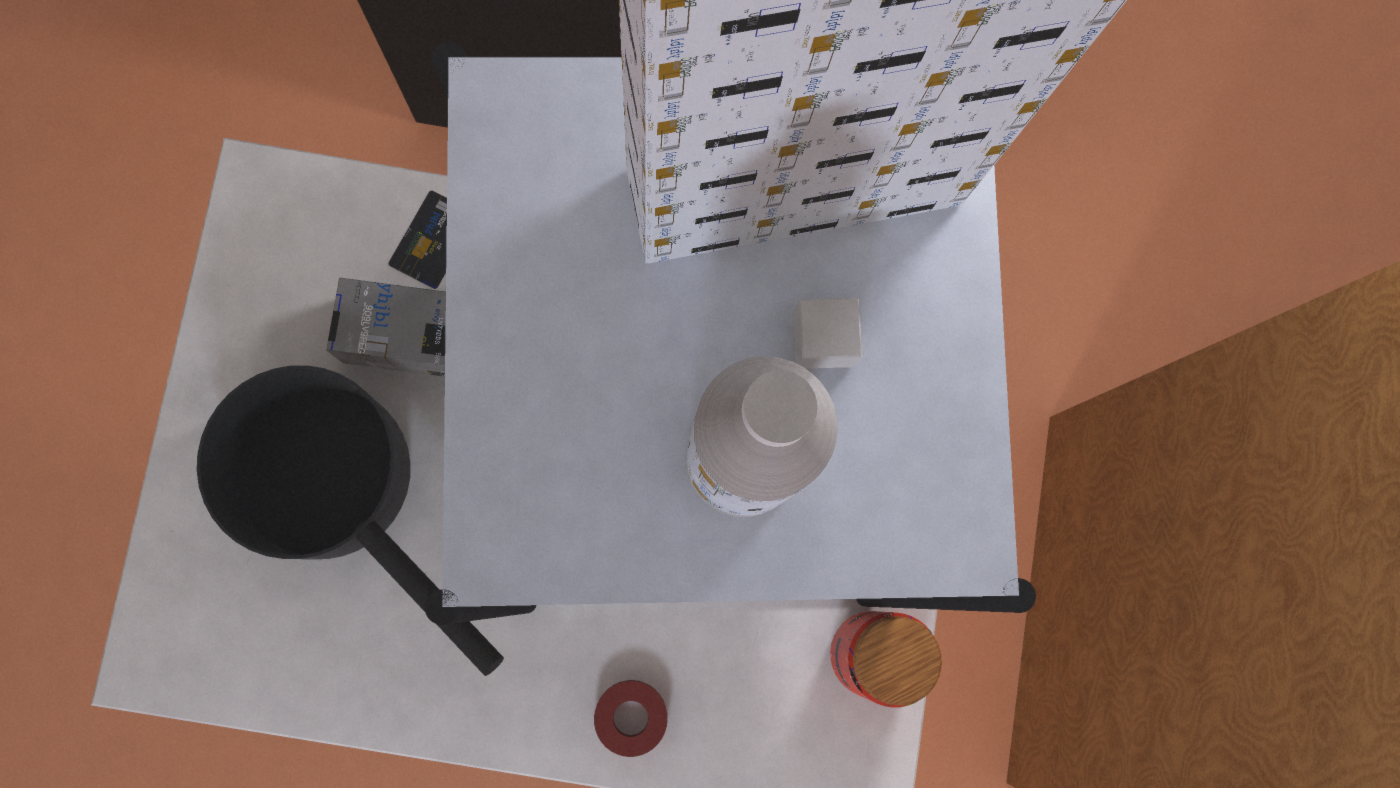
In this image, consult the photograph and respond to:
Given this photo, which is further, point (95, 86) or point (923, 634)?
point (95, 86)

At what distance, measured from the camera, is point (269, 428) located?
3.973 ft

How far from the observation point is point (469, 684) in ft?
3.891

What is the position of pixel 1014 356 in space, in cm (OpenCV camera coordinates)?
(50.5, -6.0, 205.7)

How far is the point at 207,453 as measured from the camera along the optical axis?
113.0 centimetres

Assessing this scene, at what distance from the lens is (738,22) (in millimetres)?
441

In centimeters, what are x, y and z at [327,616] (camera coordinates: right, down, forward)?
(-34.6, 20.7, 119.0)

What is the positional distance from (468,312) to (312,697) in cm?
59.9

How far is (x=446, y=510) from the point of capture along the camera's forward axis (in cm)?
71.0

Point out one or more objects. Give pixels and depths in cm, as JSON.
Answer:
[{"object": "box", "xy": [389, 327], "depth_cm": 116.8}]

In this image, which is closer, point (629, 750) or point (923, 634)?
point (923, 634)

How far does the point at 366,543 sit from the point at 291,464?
151 millimetres

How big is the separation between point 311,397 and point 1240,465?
0.942 metres

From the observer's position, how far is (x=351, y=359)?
119.7 centimetres

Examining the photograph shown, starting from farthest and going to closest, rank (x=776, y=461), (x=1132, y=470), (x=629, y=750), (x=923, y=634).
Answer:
(x=1132, y=470) > (x=629, y=750) > (x=923, y=634) > (x=776, y=461)

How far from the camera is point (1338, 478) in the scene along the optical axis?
1.136m

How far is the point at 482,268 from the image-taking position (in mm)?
732

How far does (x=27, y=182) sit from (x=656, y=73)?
189.6cm
